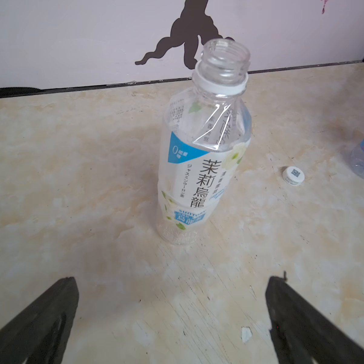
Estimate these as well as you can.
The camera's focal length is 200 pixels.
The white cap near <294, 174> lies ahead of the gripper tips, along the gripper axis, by 226 mm.
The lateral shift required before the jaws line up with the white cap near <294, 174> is 202 mm right.
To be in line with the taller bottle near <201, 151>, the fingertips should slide 21 mm right.
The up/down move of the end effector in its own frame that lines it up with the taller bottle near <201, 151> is 43 mm up.
